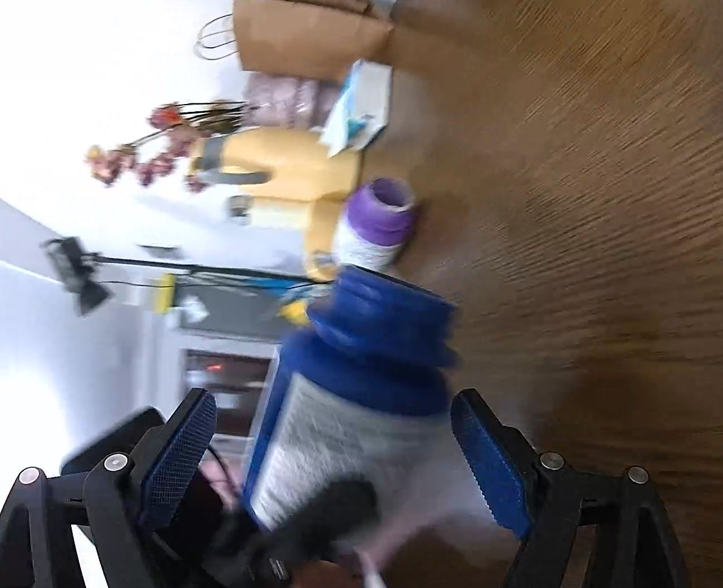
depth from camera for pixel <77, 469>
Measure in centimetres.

10.0

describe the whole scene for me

The view is turned sideways, with a brown wood-grain tabletop on the right and a bright room on the left. A blurry blue bottle with a pale label is in front of the black gripper, which has blue ridged pads on its fingers. Farther along the table are a smaller purple and white container, yellow items, a paper bag and some dried-looking flowers.

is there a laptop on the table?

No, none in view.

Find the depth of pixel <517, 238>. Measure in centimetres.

15.7

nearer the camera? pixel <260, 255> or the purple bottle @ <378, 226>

purple bottle @ <378, 226>

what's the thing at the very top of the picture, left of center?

It's a brown paper bag with a thin looped handle.

